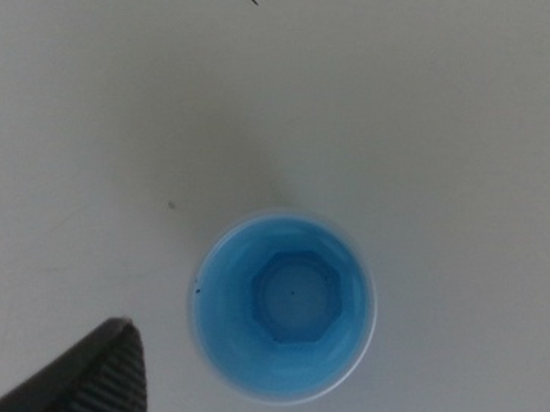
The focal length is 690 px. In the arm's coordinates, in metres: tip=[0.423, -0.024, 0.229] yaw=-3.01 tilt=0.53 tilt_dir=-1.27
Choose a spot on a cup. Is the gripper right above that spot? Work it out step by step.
Cup: pixel (283, 302)
Going straight down, the gripper lands at: (373, 325)
Offset right in the image ≈ -0.044 m
Offset up in the image ≈ 0.010 m
Image right, in the arm's axes = (cos(yaw), sin(yaw)) = (cos(-3.01), sin(-3.01)) = (-0.991, -0.131)
Image up, in the arm's axes = (-sin(yaw), cos(yaw)) = (0.131, -0.991)
Move = offset right × image right + offset up × image up = -0.044 × (-0.991, -0.131) + 0.010 × (0.131, -0.991) = (0.045, -0.004) m
New position = tip + move = (0.423, -0.024) + (0.045, -0.004) = (0.468, -0.028) m
Length of the move = √(0.045² + (-0.004)²) = 0.045 m
Lined up (within 0.02 m)? 0.045 ≥ 0.02, so no
